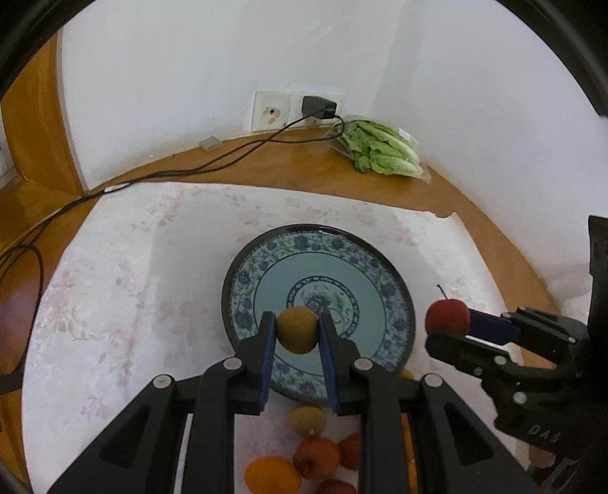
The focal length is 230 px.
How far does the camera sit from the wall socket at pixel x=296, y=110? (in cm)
43.6
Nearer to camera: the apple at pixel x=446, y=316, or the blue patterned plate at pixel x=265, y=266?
apple
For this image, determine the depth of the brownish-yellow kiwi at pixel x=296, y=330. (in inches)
4.4
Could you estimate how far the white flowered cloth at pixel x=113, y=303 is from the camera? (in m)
0.164
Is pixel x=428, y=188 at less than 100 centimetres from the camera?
yes
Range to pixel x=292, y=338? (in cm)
11.1
